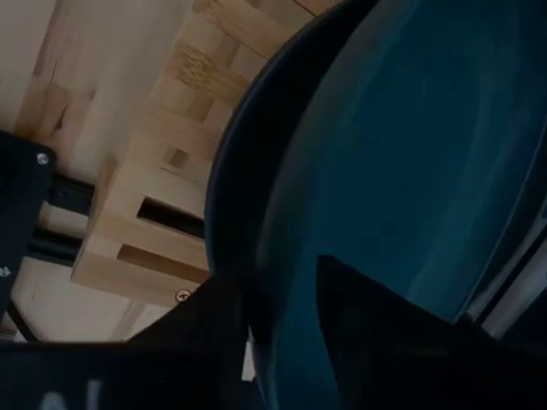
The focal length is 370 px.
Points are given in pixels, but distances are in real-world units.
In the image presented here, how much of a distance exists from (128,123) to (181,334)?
29.0 cm

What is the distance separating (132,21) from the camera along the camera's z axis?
0.284m

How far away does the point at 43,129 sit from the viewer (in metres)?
0.290

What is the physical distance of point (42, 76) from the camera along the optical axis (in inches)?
10.87

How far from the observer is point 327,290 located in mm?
93

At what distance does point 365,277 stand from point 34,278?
0.346 metres

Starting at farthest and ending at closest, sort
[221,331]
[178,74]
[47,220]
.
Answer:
[47,220], [178,74], [221,331]

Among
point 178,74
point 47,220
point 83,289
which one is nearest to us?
point 178,74

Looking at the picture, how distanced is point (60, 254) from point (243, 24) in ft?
0.872

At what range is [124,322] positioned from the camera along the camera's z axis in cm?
38.7

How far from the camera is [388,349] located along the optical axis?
0.064 metres

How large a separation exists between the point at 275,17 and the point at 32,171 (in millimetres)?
230

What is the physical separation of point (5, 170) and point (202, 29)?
218 mm

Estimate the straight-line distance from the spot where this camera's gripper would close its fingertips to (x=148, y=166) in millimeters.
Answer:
92

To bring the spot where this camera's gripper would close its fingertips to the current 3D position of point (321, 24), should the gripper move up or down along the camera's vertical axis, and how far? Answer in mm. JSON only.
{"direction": "up", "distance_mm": 84}

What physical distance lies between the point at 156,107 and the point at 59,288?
266mm

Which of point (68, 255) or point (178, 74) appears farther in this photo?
point (68, 255)

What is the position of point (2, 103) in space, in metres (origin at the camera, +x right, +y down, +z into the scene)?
(-0.210, -0.079, 0.273)

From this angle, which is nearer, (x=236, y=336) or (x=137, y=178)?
(x=236, y=336)

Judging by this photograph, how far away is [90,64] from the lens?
28.5 centimetres

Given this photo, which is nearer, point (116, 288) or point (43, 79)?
point (116, 288)

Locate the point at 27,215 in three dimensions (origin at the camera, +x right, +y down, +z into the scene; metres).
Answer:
(-0.201, 0.009, 0.290)

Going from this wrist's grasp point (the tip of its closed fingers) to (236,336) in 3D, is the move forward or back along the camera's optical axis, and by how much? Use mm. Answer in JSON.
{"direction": "back", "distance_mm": 30}

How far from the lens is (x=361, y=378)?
75 millimetres

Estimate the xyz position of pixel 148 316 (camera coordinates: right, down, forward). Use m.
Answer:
(-0.136, 0.121, 0.394)

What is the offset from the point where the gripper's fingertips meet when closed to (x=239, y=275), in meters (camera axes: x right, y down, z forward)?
(-0.012, -0.003, -0.021)

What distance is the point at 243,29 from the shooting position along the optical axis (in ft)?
0.520
